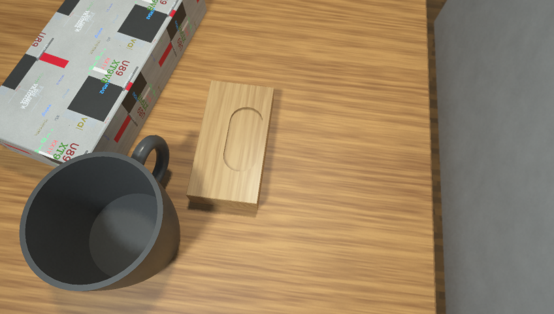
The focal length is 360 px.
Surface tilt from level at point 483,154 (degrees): 90
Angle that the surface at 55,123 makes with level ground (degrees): 0
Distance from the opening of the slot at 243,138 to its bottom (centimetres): 0.3
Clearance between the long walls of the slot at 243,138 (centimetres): 2.8
